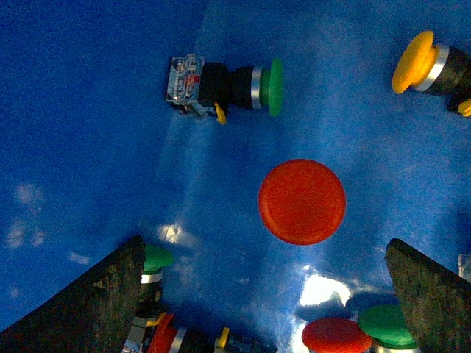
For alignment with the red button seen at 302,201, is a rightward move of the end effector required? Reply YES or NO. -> YES
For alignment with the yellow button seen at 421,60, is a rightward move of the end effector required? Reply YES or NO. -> YES
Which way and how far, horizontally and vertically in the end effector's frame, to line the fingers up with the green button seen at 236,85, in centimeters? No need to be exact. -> The gripper should go 1 cm left and 3 cm up.
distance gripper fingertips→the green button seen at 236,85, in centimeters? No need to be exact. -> It's 12 cm.
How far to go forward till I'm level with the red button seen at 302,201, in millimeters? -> Around 26 mm forward.
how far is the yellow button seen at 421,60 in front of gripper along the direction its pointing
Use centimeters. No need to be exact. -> 11 cm in the pointing direction.
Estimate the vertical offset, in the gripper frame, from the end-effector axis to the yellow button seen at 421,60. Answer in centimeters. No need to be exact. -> Shift 4 cm up.
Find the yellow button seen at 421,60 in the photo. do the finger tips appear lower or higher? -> In the photo, the finger tips appear lower than the yellow button seen at 421,60.
